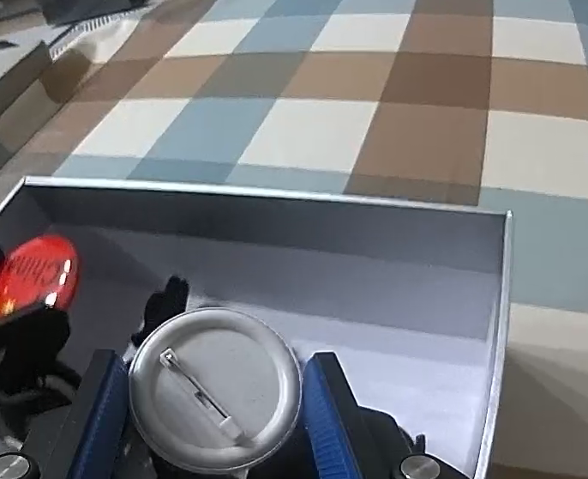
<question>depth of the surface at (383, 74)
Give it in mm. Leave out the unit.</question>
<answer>320</answer>
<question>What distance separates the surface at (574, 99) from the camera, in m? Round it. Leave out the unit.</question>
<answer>0.27</answer>
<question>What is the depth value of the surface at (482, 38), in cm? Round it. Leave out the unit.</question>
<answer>33</answer>
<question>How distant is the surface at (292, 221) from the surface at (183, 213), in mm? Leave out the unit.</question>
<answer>41</answer>
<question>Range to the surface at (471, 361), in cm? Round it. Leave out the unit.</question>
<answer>18</answer>
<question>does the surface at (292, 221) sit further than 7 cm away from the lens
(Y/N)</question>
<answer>Y.</answer>
